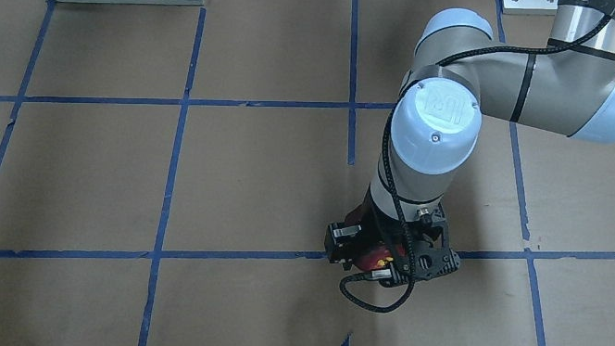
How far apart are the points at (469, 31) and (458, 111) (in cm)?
12.3
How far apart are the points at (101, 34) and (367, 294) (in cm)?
59.5
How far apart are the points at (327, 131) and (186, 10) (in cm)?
32.7
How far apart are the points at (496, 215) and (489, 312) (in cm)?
13.8
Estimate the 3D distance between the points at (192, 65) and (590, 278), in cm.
66.2
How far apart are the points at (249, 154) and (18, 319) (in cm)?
34.9
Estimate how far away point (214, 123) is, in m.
0.944
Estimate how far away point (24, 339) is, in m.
0.777
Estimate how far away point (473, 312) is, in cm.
82.4
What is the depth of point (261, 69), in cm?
99.8
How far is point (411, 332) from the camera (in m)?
0.804
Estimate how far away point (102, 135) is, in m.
0.924
